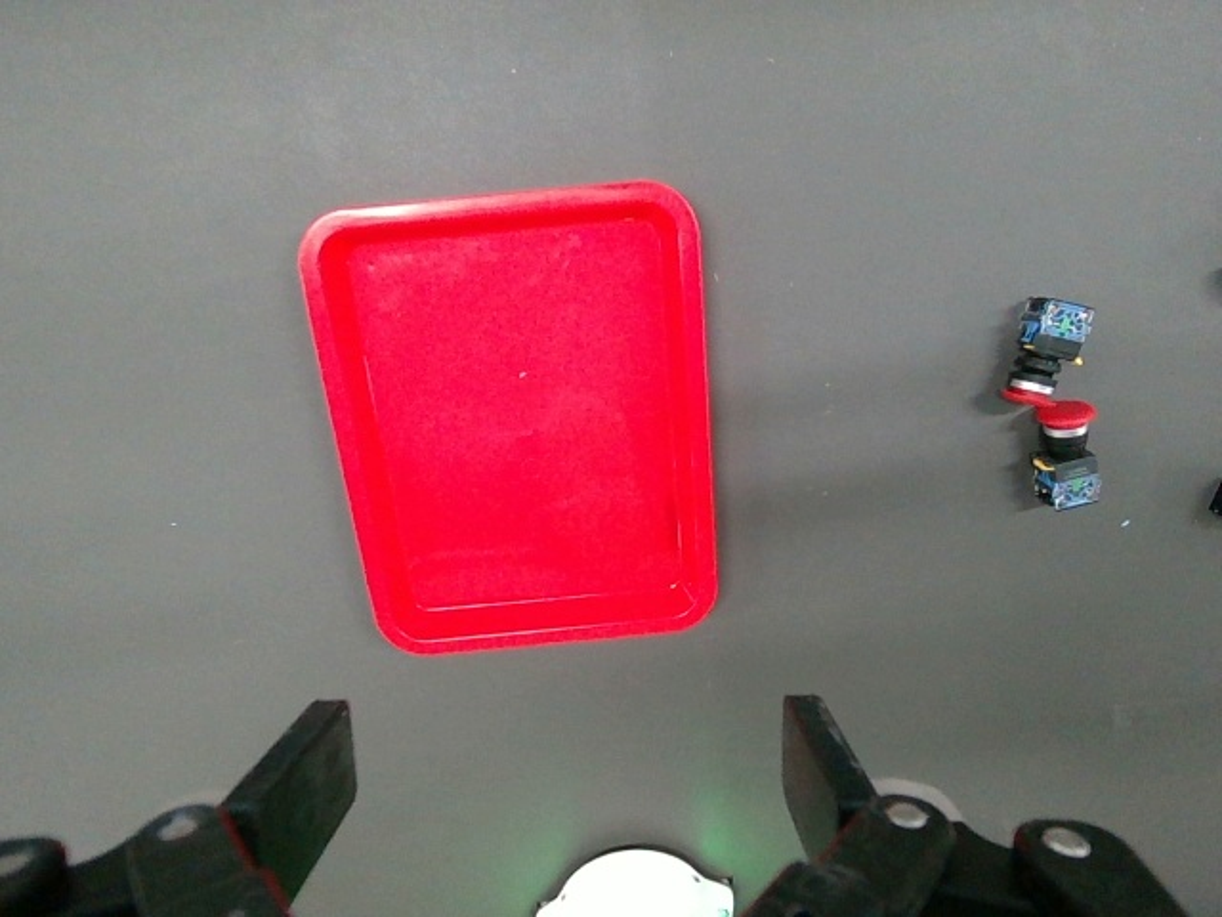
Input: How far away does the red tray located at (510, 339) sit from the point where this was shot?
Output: Around 0.534 meters.
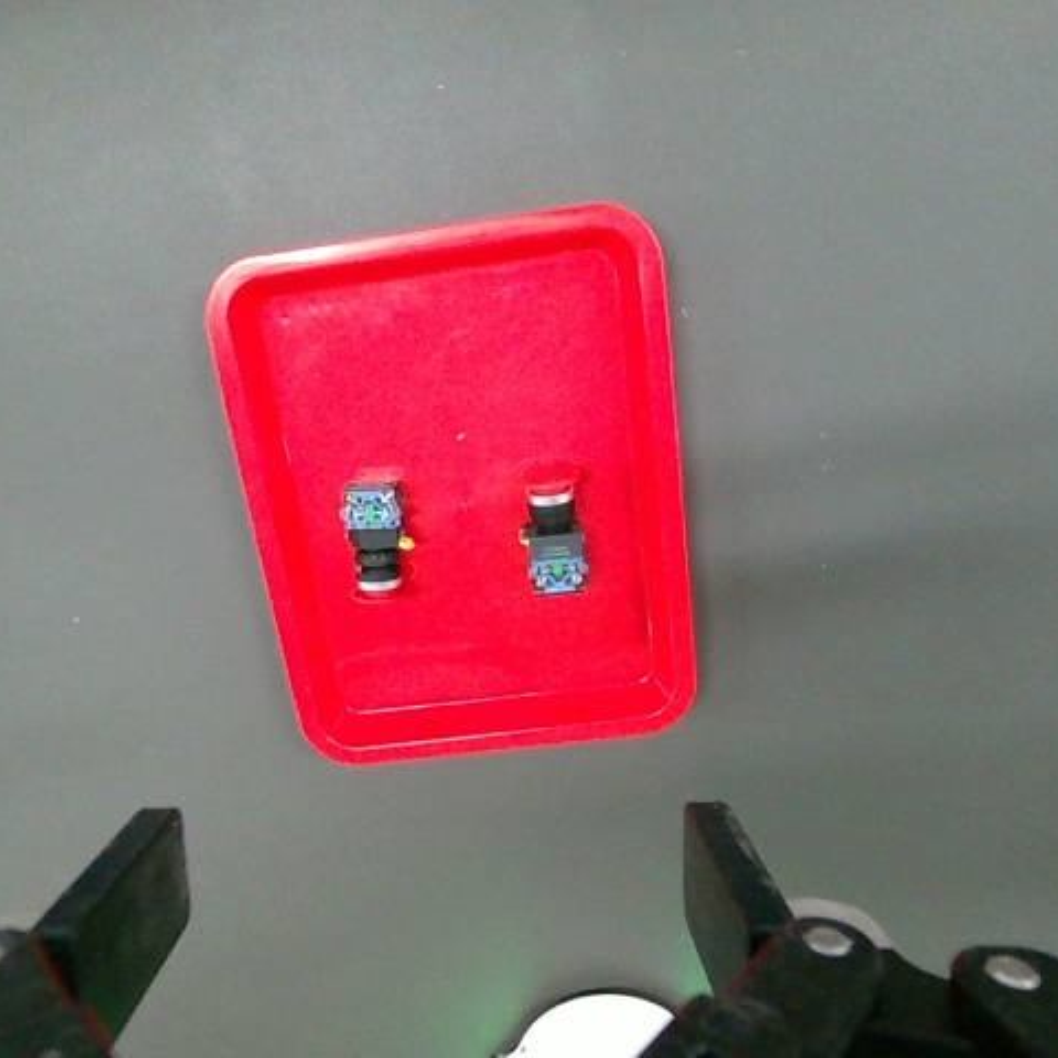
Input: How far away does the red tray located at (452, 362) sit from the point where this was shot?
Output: Around 0.528 meters.
